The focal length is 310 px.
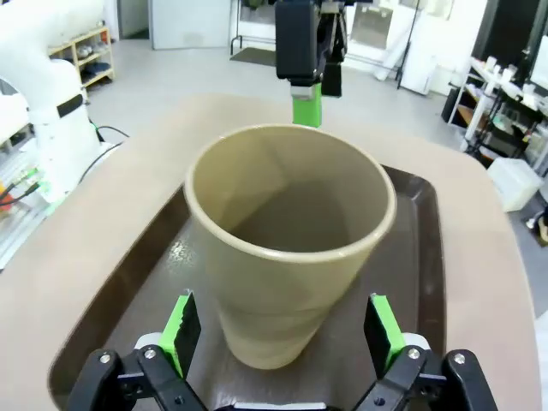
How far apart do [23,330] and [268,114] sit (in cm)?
47.2

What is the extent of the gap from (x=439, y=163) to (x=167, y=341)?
0.49 m

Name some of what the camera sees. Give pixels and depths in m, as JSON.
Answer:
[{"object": "bare grey floor", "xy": [172, 69], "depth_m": 2.937}]

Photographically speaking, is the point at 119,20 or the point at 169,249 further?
the point at 119,20

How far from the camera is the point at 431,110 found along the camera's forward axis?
2.82m

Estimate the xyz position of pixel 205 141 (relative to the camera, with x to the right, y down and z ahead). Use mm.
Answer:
(-105, -104, 438)

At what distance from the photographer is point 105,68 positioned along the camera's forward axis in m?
2.62

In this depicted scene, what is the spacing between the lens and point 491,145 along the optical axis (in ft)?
6.93

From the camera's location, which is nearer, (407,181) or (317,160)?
(317,160)

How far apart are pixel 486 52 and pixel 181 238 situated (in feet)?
12.17

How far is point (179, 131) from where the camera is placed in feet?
1.50

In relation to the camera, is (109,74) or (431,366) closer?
(431,366)

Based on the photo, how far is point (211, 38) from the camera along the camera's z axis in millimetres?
3475

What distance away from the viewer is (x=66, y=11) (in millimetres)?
330

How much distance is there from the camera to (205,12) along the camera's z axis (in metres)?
3.21

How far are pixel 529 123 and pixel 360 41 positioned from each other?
84.98 inches

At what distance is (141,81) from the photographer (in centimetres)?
269.0

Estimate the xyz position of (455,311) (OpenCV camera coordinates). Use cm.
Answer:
(17.8, 9.9, 26.6)
